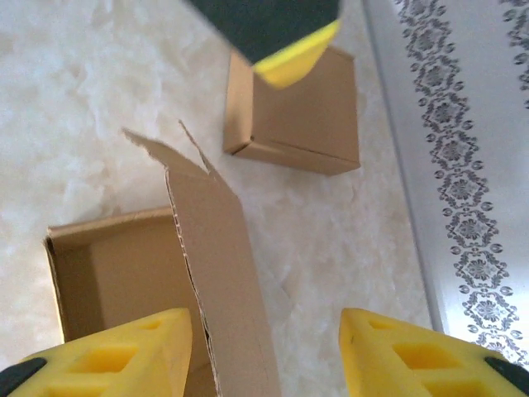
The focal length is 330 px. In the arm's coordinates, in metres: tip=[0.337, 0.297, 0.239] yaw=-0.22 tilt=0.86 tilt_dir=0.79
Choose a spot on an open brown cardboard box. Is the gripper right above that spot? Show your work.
Open brown cardboard box: pixel (116, 257)
Where the gripper would land: (125, 296)
Gap right in the picture: about -0.010 m
Gap up in the picture: about 0.033 m
Picture right, in the arm's axes = (cos(yaw), sin(yaw)) = (cos(-0.22), sin(-0.22)) = (0.976, -0.218)
Picture up, in the arm's axes = (-sin(yaw), cos(yaw)) = (0.218, 0.976)
Move = gap right * picture right + gap up * picture up = -0.010 * (0.976, -0.218) + 0.033 * (0.218, 0.976) = (-0.003, 0.034) m
Goal = tip + move = (0.337, 0.297) + (-0.003, 0.034) = (0.334, 0.331) m
Distance to move = sqrt((-0.003)^2 + 0.034^2) = 0.034 m
Lined up (within 0.02 m)? 0.034 >= 0.02, so no
